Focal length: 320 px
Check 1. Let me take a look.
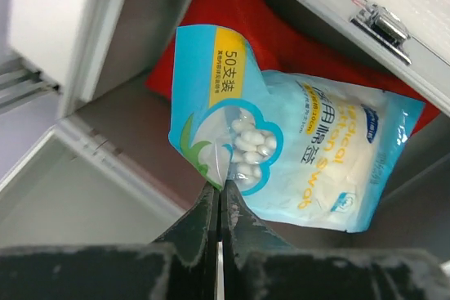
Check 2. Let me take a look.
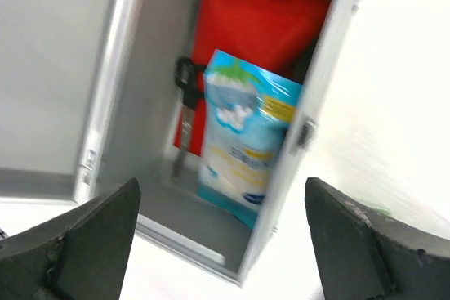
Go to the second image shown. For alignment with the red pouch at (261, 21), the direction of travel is right.
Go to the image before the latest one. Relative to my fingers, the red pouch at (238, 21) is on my right.
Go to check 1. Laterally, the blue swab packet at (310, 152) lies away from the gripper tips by 4.4 cm to the right.
